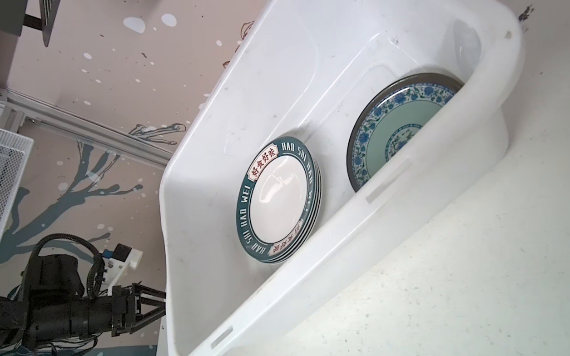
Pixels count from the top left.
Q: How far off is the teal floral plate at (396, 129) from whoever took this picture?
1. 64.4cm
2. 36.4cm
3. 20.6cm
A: 2
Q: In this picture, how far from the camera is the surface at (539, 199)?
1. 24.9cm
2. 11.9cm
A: 1
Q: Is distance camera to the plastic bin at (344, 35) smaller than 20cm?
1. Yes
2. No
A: 2
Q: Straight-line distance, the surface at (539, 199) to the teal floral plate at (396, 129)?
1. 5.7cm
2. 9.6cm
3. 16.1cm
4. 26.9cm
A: 3
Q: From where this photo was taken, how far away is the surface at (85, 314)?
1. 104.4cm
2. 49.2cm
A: 2
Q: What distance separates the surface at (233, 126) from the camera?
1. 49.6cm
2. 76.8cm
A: 1
